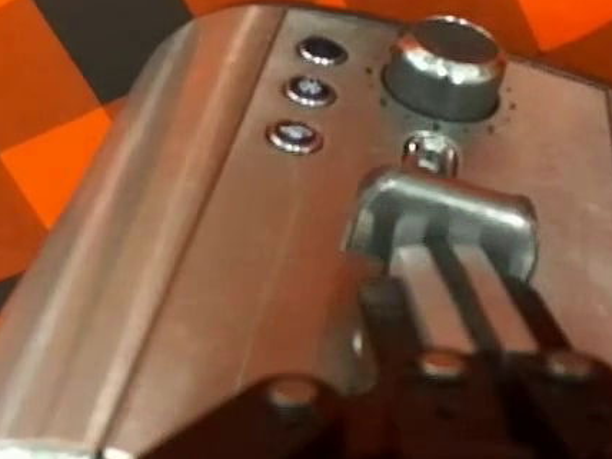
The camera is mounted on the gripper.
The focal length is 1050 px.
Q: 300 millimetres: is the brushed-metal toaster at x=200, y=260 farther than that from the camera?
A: No
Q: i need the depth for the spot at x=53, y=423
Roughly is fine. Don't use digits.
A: One hundred sixty-four millimetres
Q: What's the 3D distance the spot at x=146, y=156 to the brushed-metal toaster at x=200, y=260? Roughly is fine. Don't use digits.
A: Forty millimetres
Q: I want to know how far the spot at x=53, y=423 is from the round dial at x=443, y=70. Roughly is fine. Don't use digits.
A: One hundred sixteen millimetres
